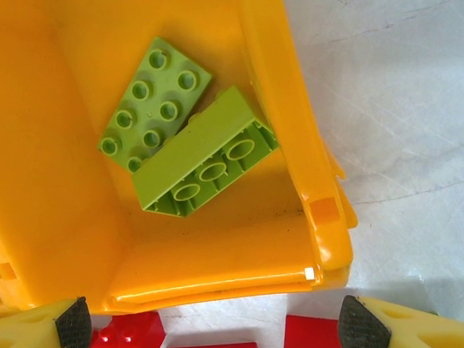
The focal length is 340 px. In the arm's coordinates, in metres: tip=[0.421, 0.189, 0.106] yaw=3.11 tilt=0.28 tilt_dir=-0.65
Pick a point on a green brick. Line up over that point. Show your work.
Green brick: at (225, 139)
Where the gripper would land: (253, 205)
Gap right in the picture ~ -0.008 m
Gap up in the picture ~ 0.040 m
Picture right, in the arm's axes = (cos(yaw), sin(yaw)) = (cos(3.11), sin(3.11)) = (-1.000, 0.032)
Picture up, in the arm's axes = (-sin(yaw), cos(yaw)) = (-0.032, -1.000)
Move = gap right * picture right + gap up * picture up = -0.008 * (-1.000, 0.032) + 0.040 * (-0.032, -1.000) = (0.007, -0.040) m
Goal = tip + move = (0.421, 0.189) + (0.007, -0.040) = (0.428, 0.149) m
Distance to move = sqrt(0.007**2 + (-0.040)**2) = 0.041 m
Lined up before the move (within 0.02 m)? 0.041 >= 0.02, so no
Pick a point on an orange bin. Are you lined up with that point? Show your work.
Orange bin: at (36, 54)
Where the gripper would land: (253, 205)
Gap right in the picture ~ -0.096 m
Gap up in the picture ~ 0.075 m
Picture right, in the arm's axes = (cos(yaw), sin(yaw)) = (cos(3.11), sin(3.11)) = (-1.000, 0.032)
Picture up, in the arm's axes = (-sin(yaw), cos(yaw)) = (-0.032, -1.000)
Move = gap right * picture right + gap up * picture up = -0.096 * (-1.000, 0.032) + 0.075 * (-0.032, -1.000) = (0.094, -0.078) m
Goal = tip + move = (0.421, 0.189) + (0.094, -0.078) = (0.515, 0.111) m
Distance to move = sqrt(0.094**2 + (-0.078)**2) = 0.122 m
Lined up (within 0.02 m)? 0.122 >= 0.02, so no
